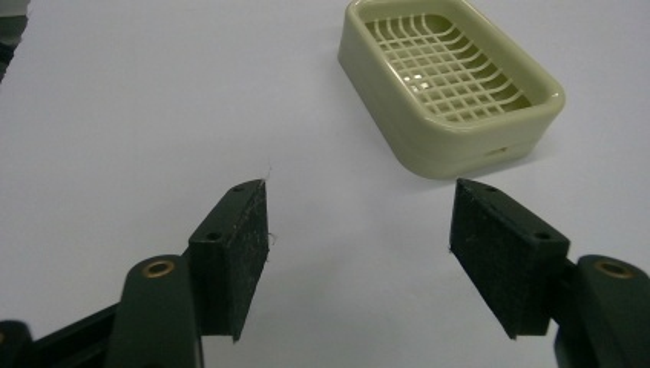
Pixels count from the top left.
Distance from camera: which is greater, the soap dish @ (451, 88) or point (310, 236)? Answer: soap dish @ (451, 88)
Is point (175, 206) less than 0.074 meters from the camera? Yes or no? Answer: No
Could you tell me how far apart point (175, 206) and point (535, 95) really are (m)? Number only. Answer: 0.188
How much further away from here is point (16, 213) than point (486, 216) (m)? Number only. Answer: 0.059
